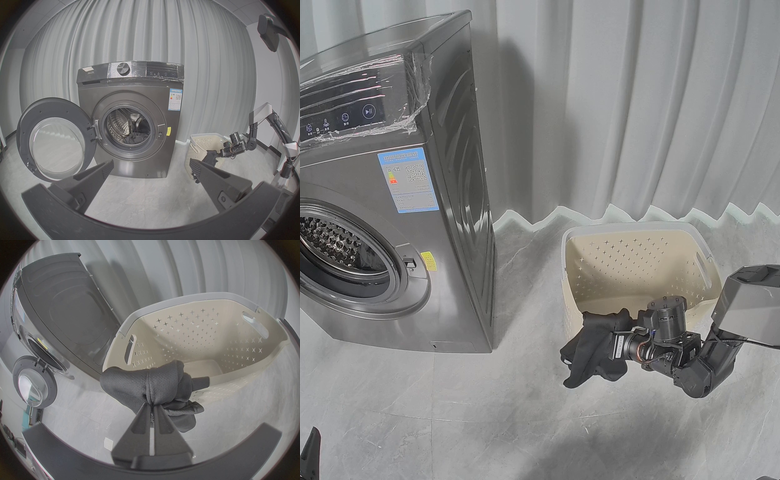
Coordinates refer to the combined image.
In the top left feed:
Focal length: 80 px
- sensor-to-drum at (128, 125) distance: 759 millimetres
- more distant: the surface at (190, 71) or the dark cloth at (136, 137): The surface at (190, 71)
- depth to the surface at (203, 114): 1002 millimetres
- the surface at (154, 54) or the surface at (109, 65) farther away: The surface at (154, 54)
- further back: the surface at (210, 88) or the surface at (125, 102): The surface at (210, 88)
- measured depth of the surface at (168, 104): 406 millimetres
